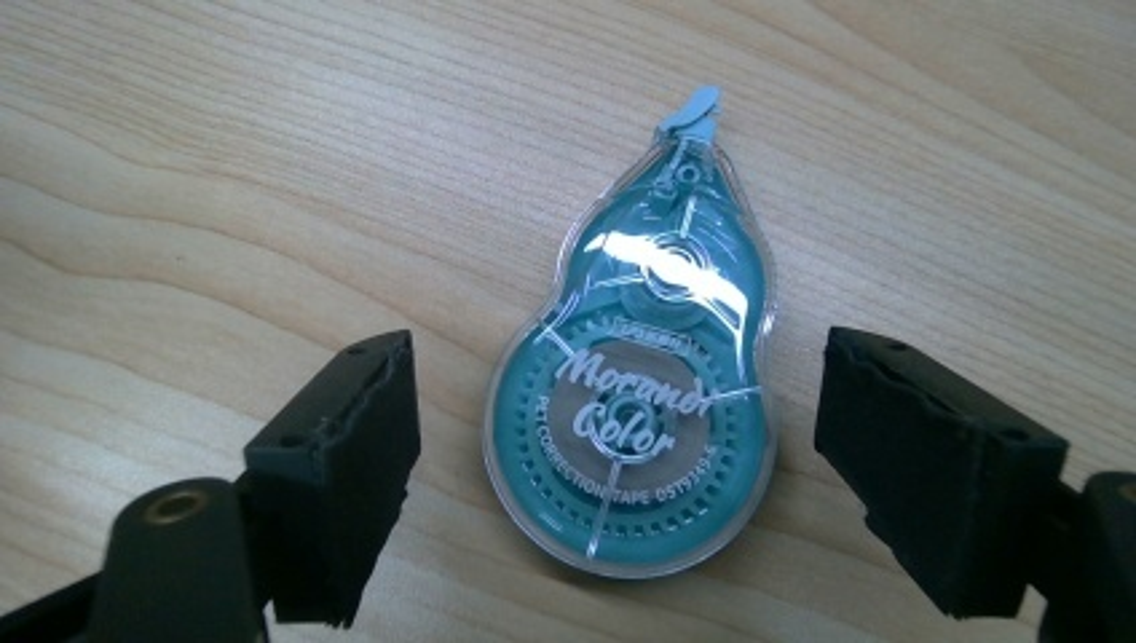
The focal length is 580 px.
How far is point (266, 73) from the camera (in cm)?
13.6
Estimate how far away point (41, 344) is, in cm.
12.2
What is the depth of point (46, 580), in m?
0.112
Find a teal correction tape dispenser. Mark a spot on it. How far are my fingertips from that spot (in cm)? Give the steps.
Where the fingertips would meet: at (613, 355), depth ≈ 11.2 cm
Teal correction tape dispenser: at (633, 440), depth ≈ 10.0 cm
Forward = object depth - fingertip depth = 10.0 - 11.2 = -1.2 cm
Right of the fingertips ≈ 0.3 cm
Down from the fingertips ≈ 1.4 cm
Total distance = √(forward² + right² + down²) = √((-1.2)² + 0.3² + 1.4²) = 1.9 cm
